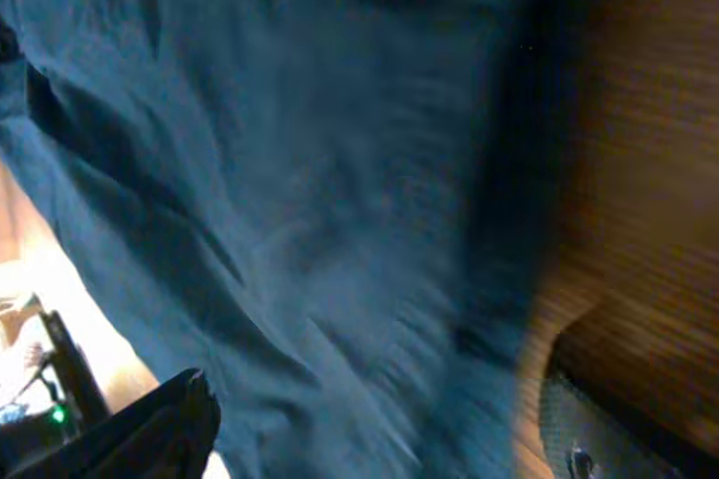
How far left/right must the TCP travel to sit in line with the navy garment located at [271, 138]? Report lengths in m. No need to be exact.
left by 0.03 meters
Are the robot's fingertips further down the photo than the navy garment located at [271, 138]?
yes
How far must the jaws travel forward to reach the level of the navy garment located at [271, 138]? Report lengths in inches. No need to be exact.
3 inches
